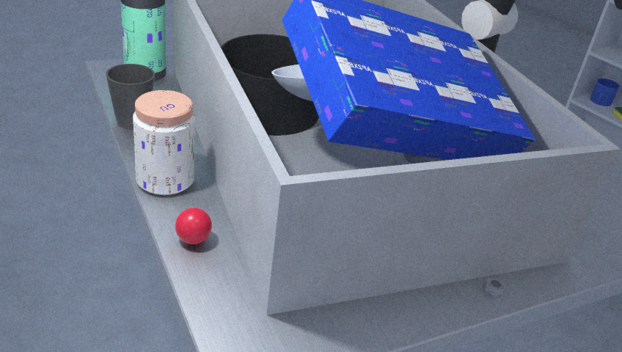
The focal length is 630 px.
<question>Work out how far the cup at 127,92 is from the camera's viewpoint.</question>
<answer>89.5 centimetres</answer>
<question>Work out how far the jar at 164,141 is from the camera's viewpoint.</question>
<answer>76.6 centimetres</answer>
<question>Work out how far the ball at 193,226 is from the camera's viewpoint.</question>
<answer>72.1 centimetres</answer>
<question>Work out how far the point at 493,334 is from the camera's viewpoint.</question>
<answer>72.1 centimetres</answer>
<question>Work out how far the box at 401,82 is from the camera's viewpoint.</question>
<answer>69.0 centimetres</answer>
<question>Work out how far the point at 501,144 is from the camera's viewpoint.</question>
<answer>75.4 centimetres</answer>
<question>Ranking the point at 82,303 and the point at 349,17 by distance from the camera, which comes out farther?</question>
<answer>The point at 82,303</answer>
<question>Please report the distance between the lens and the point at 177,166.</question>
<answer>79.3 centimetres</answer>
